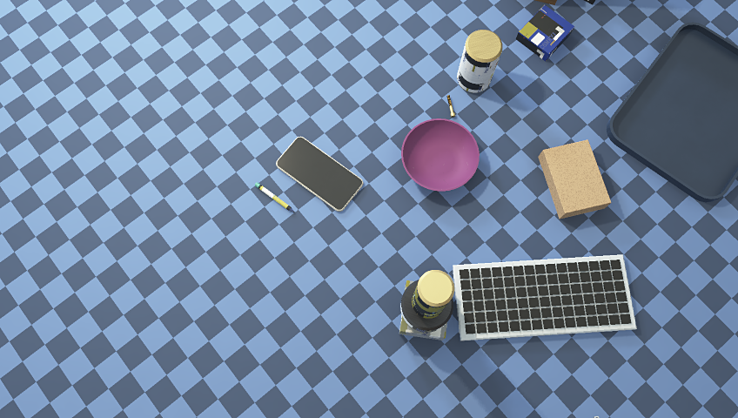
range to the keyboard at (543, 297) (mm): 1102
the phone at (319, 173) depth estimate (mm): 1178
real distance the phone at (319, 173) to the bowl at (439, 154) (mm): 226
the bowl at (439, 154) depth (from camera) (mm): 1194
the keyboard at (543, 297) → the surface at (479, 79) length (mm): 410
the can at (479, 60) distance from lens (mm): 1122
the surface at (475, 71) z distance from camera (mm): 1157
